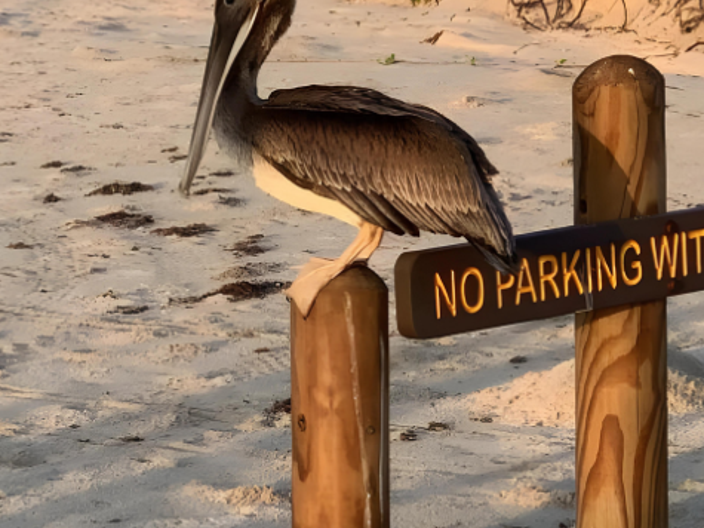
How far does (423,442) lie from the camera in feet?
14.6

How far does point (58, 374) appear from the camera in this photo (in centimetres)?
511

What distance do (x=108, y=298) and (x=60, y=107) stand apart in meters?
3.22

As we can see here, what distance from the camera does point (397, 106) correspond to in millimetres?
2841

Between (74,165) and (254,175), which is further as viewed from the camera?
(74,165)

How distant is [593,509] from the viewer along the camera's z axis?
9.90ft

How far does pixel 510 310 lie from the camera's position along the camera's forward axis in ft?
8.79

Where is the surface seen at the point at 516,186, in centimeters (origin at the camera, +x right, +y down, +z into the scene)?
(82, -39, 740)

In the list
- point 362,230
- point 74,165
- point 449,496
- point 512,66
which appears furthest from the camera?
point 512,66

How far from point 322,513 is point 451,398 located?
2.36 m

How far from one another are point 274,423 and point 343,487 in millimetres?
2186

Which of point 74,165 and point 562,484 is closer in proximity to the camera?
point 562,484

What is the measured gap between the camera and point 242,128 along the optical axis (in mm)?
2895

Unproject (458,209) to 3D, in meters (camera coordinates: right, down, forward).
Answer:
(0.20, -0.10, 2.73)

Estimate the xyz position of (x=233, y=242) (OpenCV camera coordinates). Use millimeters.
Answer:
(-525, -95, 6606)

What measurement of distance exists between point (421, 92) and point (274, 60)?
138 cm

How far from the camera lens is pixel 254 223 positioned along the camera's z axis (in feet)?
22.5

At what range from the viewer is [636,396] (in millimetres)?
2960

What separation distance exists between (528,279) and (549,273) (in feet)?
0.17

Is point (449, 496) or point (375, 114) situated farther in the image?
point (449, 496)

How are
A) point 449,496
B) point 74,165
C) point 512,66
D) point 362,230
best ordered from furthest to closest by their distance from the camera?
point 512,66
point 74,165
point 449,496
point 362,230

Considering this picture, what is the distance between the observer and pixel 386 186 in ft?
9.30

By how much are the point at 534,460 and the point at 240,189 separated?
3287mm
